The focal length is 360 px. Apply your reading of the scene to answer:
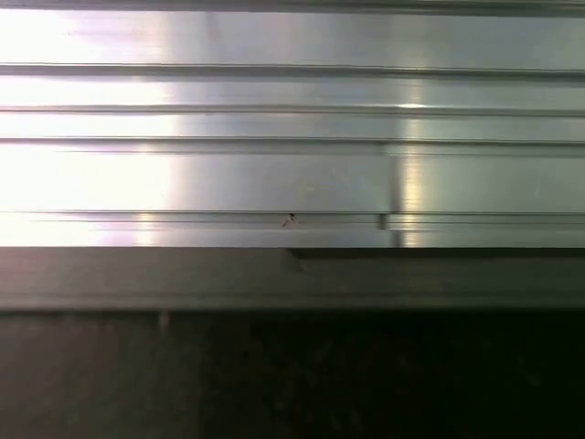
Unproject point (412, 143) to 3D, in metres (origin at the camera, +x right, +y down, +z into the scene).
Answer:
(0.069, -0.047, 0.209)

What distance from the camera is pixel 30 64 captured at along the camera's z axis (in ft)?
0.63

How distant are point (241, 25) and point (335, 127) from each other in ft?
0.25

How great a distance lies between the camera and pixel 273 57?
7.69 inches

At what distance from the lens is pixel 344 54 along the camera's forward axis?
0.643 feet

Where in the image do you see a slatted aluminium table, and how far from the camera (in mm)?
(274,175), 208 mm

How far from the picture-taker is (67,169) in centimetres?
20.6

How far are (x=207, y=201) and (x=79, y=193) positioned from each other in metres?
0.07

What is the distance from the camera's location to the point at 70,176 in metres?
0.21

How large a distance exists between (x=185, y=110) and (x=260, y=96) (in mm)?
42

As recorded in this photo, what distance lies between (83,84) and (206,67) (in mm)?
68

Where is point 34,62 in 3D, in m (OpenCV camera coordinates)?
(-0.139, -0.087, 0.193)

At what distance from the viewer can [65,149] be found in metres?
0.20

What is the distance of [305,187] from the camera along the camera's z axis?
0.685 ft

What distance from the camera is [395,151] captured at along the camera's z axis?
8.23 inches
